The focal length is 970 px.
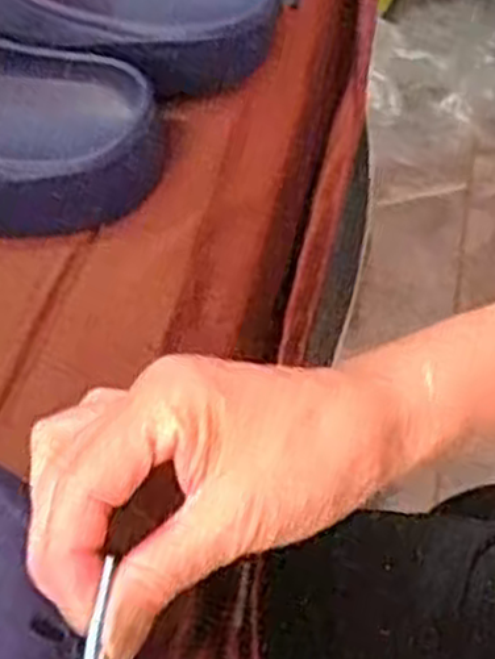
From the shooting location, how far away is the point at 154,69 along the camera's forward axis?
0.463 metres

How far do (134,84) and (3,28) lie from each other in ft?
0.234

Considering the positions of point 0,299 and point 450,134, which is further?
point 450,134

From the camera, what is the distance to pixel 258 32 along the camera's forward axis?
46.5 centimetres

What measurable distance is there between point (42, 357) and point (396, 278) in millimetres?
805

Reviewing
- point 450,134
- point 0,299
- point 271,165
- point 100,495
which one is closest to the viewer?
point 100,495

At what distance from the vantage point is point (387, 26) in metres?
1.375

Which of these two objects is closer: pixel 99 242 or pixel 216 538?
pixel 216 538

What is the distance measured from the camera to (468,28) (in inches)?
52.78

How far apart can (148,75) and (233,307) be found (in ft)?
0.394

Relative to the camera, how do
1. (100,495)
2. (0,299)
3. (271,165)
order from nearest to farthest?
1. (100,495)
2. (0,299)
3. (271,165)

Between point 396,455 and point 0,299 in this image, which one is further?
point 0,299

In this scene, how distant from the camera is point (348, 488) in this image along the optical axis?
0.987 ft

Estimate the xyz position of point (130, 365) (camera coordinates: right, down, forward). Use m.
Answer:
(-0.049, 0.015, 0.412)

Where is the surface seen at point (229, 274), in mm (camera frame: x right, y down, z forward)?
(-8, -26, 445)

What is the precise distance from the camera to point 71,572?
0.283 metres

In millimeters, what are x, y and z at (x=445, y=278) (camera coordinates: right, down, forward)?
(244, -64, 1193)

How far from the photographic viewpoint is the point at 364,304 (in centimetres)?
115.4

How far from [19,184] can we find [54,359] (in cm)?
7.8

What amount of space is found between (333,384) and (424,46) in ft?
3.749

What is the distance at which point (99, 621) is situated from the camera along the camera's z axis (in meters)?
0.284

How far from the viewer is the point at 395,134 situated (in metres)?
1.302
